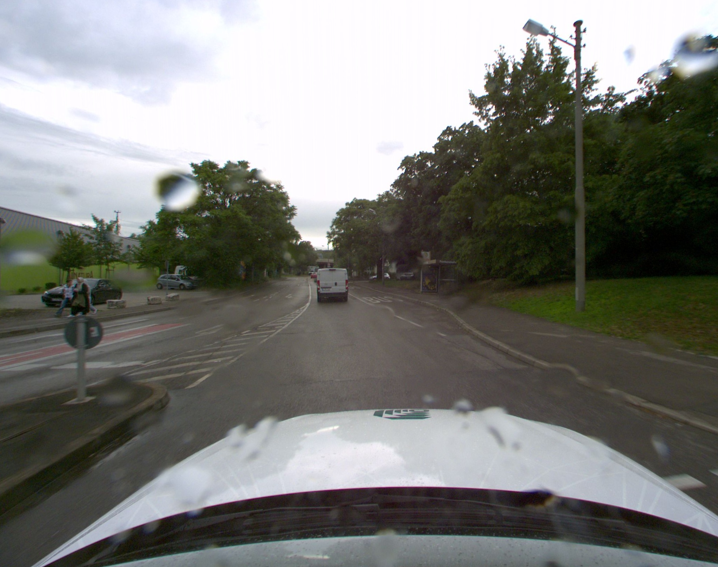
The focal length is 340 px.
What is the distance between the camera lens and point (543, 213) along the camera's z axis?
15442 mm

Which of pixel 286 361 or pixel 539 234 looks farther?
pixel 539 234

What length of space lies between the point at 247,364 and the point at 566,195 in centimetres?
1446

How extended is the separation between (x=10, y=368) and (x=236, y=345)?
4.13 m

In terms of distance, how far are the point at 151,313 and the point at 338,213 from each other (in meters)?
36.6

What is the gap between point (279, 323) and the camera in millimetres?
13282

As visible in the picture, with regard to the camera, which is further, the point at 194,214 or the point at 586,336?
the point at 194,214

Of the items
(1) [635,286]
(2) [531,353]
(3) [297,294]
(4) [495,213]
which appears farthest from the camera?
(3) [297,294]

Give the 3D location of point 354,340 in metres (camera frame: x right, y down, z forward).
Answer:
(-0.05, 1.46, 8.93)

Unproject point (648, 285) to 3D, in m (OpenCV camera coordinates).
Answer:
(10.16, 0.06, 10.83)

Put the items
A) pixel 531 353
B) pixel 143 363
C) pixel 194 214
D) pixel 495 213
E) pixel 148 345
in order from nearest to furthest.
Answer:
pixel 531 353
pixel 143 363
pixel 148 345
pixel 495 213
pixel 194 214

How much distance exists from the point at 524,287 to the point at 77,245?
125 feet

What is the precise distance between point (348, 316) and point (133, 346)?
24.4ft

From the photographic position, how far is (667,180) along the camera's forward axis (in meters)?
9.41

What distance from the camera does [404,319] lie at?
41.9ft

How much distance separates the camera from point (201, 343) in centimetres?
967

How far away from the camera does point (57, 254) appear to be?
32.7 meters

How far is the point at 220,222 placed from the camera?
40624 mm

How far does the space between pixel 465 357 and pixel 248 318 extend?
11177 millimetres

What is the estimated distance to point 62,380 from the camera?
6559 mm

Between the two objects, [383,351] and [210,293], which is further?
[210,293]

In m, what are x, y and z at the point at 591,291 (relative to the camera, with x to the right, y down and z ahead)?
(9.06, 0.31, 12.29)

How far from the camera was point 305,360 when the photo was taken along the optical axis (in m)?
7.01
